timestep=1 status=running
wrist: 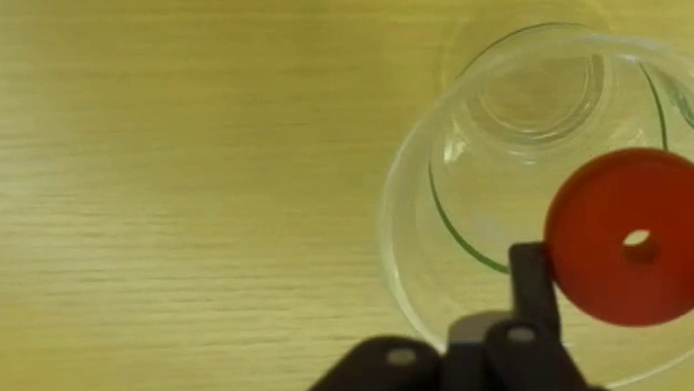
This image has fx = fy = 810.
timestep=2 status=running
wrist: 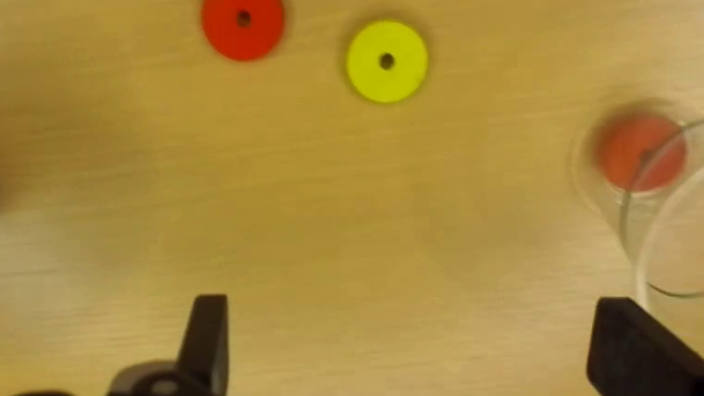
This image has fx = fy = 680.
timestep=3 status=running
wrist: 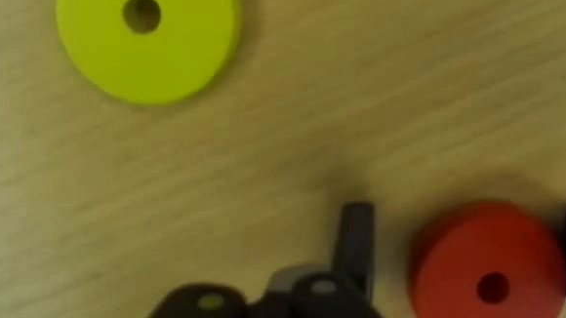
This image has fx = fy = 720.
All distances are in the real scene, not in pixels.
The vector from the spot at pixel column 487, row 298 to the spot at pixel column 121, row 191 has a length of 86 millimetres.
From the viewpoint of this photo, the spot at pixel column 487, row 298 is 159 millimetres away.
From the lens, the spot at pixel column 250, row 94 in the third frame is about 158 millimetres away.
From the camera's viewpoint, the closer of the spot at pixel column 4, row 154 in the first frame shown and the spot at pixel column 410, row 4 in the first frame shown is the spot at pixel column 410, row 4 in the first frame shown.
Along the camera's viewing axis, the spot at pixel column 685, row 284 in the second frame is 367 millimetres out.
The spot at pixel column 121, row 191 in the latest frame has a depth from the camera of 166 millimetres.
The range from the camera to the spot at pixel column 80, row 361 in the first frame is 354 millimetres.
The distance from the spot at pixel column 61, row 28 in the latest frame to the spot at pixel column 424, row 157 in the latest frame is 81 millimetres.
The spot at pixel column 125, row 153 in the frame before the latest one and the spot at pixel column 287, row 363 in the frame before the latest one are 147 millimetres apart.
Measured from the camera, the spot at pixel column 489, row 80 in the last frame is 155 millimetres away.
